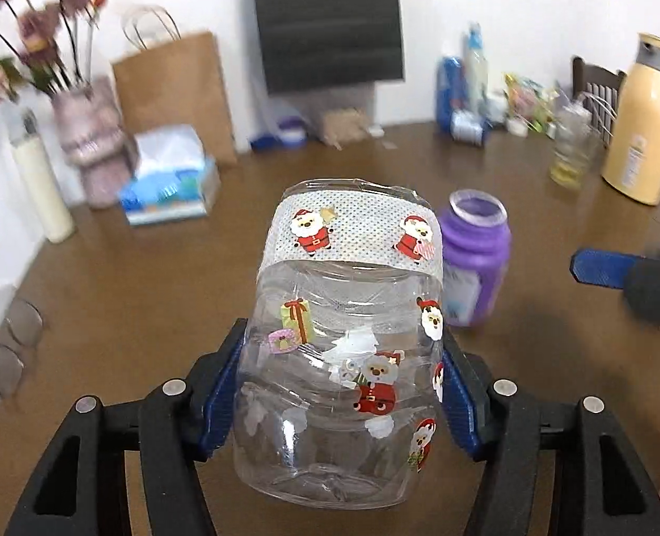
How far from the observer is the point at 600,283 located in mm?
124

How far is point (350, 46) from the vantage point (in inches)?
18.31

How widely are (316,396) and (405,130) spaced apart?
714mm

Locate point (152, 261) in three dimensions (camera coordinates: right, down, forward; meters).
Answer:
(-0.224, -0.004, 0.366)

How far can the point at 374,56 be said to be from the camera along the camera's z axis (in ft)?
1.588

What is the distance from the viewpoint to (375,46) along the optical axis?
1.546ft

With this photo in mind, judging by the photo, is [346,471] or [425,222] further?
[425,222]

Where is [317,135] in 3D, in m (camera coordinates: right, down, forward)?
(-0.027, -0.279, 0.644)

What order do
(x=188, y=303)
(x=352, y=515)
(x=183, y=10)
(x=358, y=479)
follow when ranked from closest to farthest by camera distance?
1. (x=358, y=479)
2. (x=352, y=515)
3. (x=188, y=303)
4. (x=183, y=10)

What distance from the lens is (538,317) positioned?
9.99 inches

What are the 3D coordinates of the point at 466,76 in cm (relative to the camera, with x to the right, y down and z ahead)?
(34.2, -47.6, 65.7)

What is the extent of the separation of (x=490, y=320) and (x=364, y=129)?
0.489m

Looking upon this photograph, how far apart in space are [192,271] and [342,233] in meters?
0.294

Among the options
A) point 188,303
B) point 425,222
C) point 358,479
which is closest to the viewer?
point 358,479

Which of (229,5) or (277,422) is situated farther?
(229,5)

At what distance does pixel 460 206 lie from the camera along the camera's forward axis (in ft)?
0.722

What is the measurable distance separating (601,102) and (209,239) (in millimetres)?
1016

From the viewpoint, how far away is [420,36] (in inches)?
23.63

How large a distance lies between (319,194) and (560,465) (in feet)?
0.370

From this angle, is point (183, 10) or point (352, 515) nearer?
point (352, 515)

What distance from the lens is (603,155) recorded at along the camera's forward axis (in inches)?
22.24

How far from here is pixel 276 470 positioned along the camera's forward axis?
8.2cm

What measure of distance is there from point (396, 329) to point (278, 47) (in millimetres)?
537
